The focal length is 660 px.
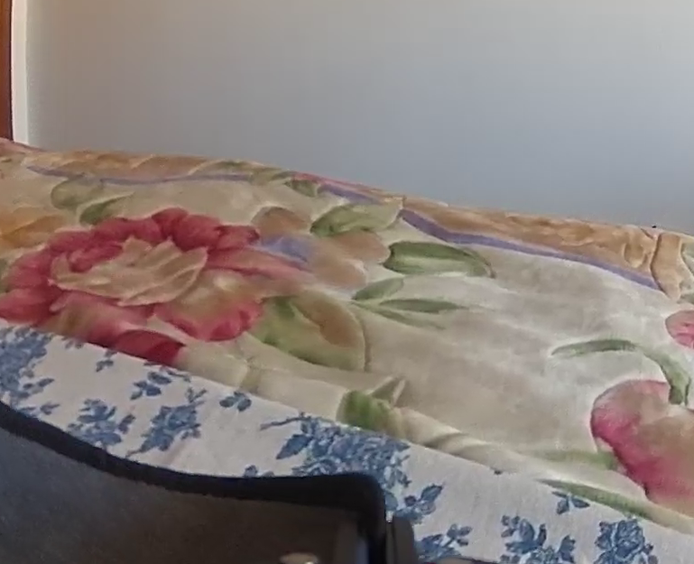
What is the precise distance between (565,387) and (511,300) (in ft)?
0.442

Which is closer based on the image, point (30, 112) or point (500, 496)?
point (500, 496)

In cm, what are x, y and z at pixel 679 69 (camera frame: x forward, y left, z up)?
(120.3, -66.5, 45.7)

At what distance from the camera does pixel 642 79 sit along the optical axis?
4.071 feet

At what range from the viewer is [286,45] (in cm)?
148.5

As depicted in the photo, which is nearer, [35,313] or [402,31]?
[35,313]

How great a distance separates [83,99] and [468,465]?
1.744m

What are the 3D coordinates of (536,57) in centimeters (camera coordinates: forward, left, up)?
(130.7, -38.6, 47.8)

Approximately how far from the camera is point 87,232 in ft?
2.049

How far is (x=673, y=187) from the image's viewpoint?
128.7 centimetres

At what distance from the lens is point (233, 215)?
67.0 centimetres

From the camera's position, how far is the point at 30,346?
1.246 feet

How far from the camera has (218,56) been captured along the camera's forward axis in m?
1.550

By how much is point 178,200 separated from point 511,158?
2.955 feet

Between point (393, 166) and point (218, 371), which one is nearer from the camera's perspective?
point (218, 371)

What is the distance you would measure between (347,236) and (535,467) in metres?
0.356

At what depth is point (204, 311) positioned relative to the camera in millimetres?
487

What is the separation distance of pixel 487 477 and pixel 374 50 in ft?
4.201

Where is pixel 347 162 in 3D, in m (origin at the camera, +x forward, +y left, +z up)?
(1.536, 0.001, 0.277)

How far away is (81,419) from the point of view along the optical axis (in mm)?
324

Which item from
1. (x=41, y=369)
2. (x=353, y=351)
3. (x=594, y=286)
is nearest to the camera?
(x=41, y=369)

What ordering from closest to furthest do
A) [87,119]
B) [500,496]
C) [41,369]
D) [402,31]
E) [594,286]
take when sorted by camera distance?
[500,496], [41,369], [594,286], [402,31], [87,119]

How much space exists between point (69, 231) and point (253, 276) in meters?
0.217
